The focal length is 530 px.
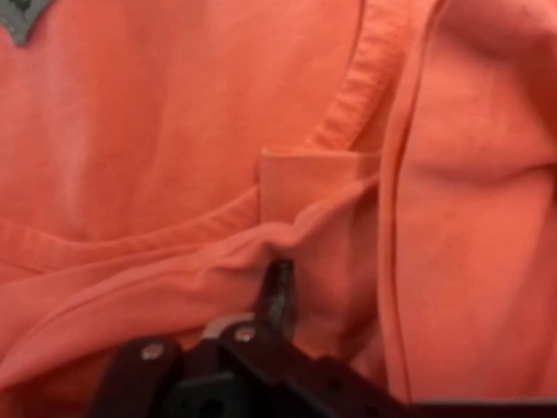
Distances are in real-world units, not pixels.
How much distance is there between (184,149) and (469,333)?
0.096 metres

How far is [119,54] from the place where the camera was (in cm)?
15.9

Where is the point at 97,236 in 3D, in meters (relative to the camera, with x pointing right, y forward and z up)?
(-0.055, 0.167, -0.008)

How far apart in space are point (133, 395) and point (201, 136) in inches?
3.19

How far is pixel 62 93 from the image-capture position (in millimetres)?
163

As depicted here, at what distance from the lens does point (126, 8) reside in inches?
6.17

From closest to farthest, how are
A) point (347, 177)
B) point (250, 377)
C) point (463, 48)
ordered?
point (250, 377), point (463, 48), point (347, 177)

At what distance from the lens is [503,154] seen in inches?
5.10

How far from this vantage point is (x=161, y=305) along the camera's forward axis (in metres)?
0.153

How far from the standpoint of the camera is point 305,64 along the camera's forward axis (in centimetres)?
14.9

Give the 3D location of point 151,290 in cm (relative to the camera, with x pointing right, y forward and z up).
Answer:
(-3.5, 15.3, -2.3)

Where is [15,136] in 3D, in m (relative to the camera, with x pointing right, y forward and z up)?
(-0.079, 0.169, 0.022)

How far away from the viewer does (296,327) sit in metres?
0.157

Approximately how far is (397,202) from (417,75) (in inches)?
1.30

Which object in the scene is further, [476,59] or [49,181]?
[49,181]

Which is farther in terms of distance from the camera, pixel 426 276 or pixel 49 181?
pixel 49 181

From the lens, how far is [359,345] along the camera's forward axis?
0.158 m

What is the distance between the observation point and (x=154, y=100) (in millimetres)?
161

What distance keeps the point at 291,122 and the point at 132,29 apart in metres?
0.053

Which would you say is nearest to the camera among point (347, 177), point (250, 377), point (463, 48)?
point (250, 377)

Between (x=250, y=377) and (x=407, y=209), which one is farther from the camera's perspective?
(x=407, y=209)
